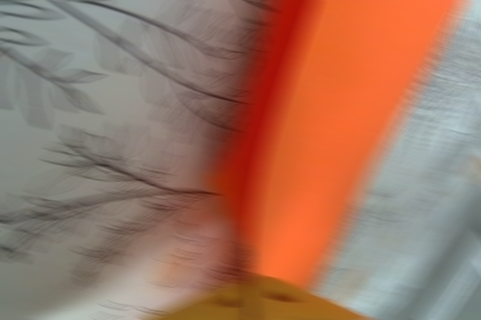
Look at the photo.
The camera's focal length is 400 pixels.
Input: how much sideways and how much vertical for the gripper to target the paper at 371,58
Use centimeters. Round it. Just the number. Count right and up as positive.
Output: 4, 5
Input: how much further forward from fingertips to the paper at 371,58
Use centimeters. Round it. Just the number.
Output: 5
